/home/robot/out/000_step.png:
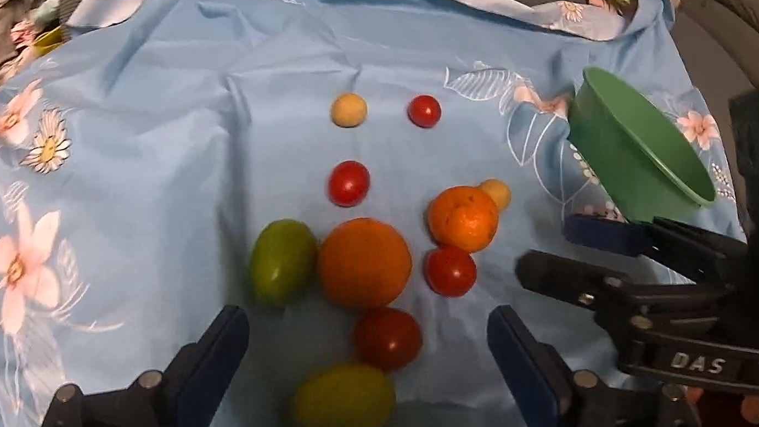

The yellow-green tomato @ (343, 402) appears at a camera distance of 11.6 cm.
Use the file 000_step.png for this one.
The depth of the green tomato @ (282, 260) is 14.9 cm.
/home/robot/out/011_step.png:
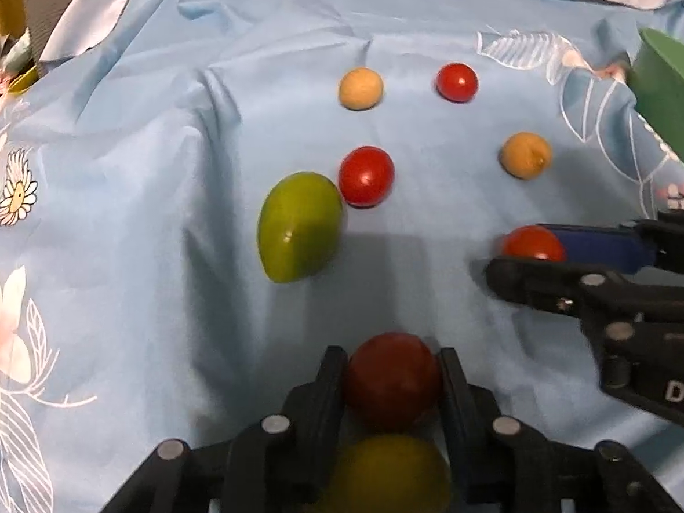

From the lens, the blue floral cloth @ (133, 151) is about 13.6 cm away.
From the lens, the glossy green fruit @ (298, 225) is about 12.4 cm away.
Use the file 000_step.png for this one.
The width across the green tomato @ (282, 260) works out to 3.1 cm.
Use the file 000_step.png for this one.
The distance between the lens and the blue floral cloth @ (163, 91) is 20.9 cm.
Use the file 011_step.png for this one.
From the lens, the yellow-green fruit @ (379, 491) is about 8.0 cm away.
